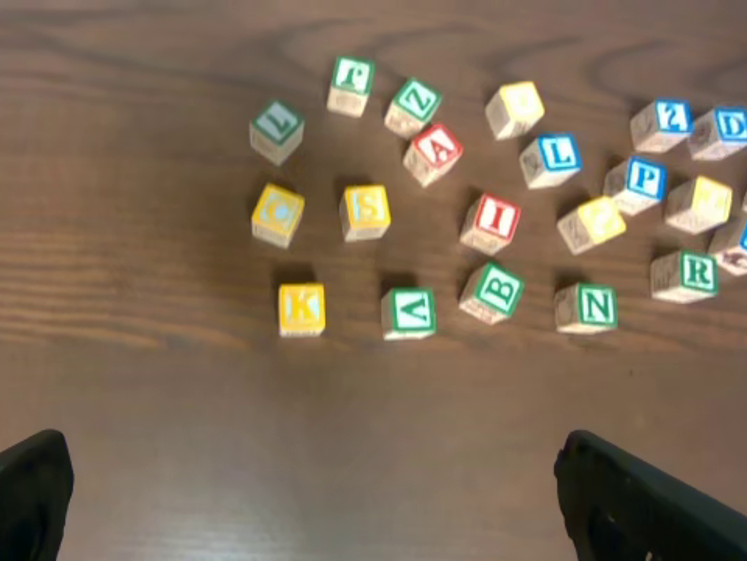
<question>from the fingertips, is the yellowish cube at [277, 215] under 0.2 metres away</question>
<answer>No.</answer>
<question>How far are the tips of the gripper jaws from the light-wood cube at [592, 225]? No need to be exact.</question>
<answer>Roughly 14 inches.</answer>
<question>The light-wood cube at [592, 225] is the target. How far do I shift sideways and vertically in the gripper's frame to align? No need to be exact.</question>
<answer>Right by 8 inches, then down by 2 inches.</answer>
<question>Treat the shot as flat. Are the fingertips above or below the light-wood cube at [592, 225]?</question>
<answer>Below.</answer>
